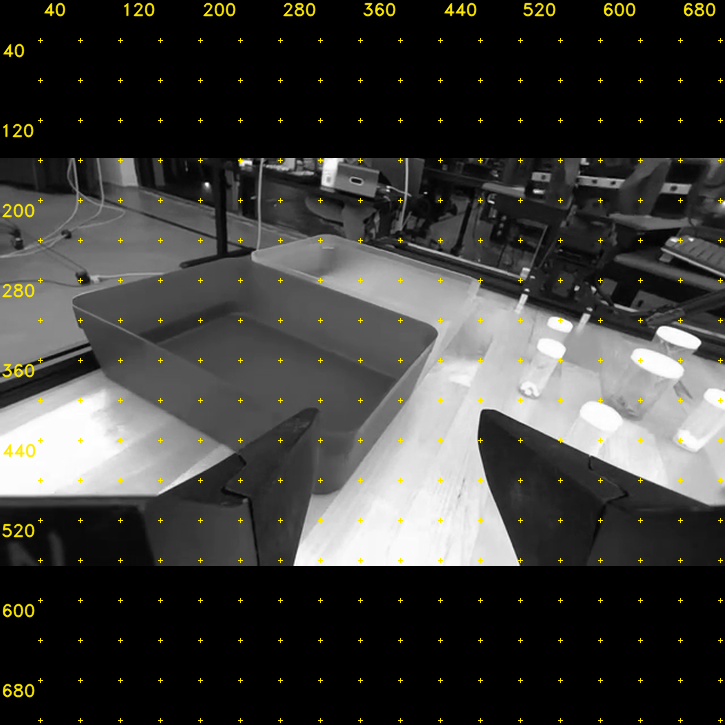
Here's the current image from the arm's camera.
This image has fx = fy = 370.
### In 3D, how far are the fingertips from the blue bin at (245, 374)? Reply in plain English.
Looks like 274 mm.

